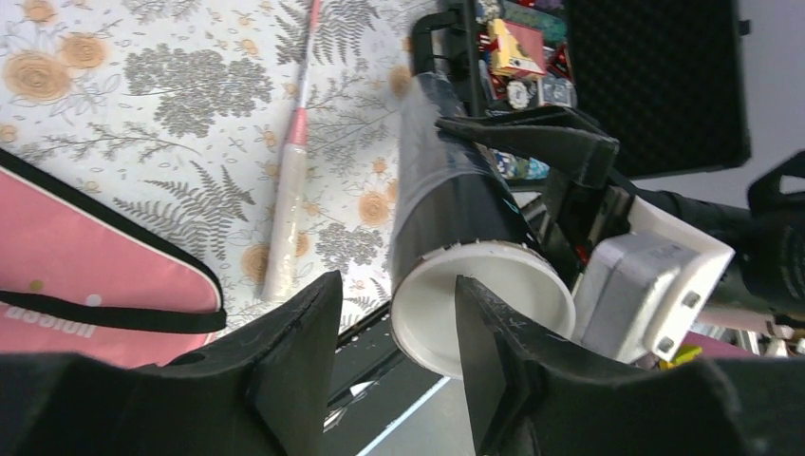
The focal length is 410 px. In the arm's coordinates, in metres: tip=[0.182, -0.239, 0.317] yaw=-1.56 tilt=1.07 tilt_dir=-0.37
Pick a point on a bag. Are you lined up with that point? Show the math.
Bag: at (110, 296)
Where the gripper would land if it went straight down: (398, 283)
Gap right in the image ≈ -0.093 m
Gap up in the image ≈ -0.022 m
Image right, in the arm's axes = (cos(yaw), sin(yaw)) = (cos(-1.56), sin(-1.56)) = (0.011, -1.000)
Image up, in the arm's axes = (-sin(yaw), cos(yaw)) = (1.000, 0.011)
Move = gap right × image right + gap up × image up = -0.093 × (0.011, -1.000) + (-0.022) × (1.000, 0.011) = (-0.023, 0.093) m
Target = tip + move = (0.182, -0.239) + (-0.023, 0.093) = (0.159, -0.146) m
Length of the move = √((-0.023)² + 0.093²) = 0.096 m
Lined up (within 0.02 m)? 0.096 ≥ 0.02, so no
